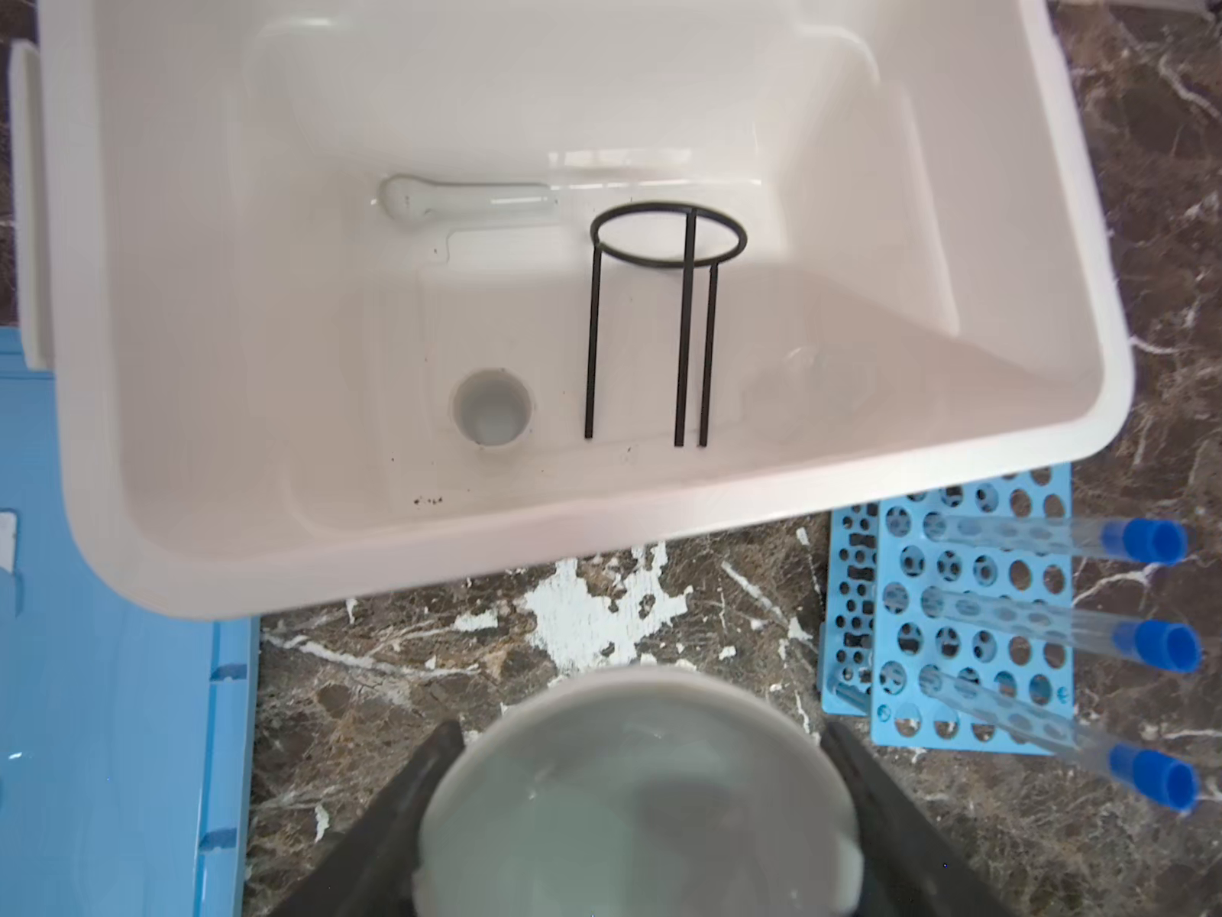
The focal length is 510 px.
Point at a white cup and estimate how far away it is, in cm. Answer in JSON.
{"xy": [490, 406], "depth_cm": 27.2}
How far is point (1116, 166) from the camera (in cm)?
43.0
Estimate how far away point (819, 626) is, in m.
0.333
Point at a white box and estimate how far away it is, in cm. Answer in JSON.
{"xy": [1067, 238], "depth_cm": 18.7}
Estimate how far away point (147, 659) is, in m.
0.260
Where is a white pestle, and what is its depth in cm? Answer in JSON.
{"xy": [471, 200], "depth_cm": 31.7}
